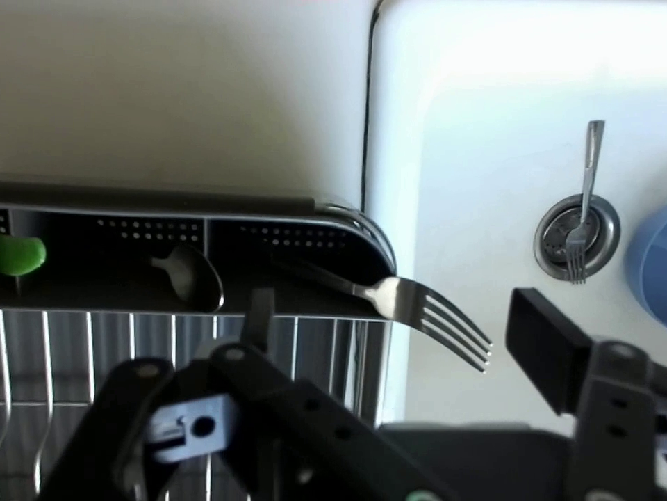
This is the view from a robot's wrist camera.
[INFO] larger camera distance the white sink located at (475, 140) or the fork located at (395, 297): the white sink
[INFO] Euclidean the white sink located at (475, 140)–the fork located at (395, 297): 0.394 meters
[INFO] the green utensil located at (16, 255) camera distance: 0.239 meters
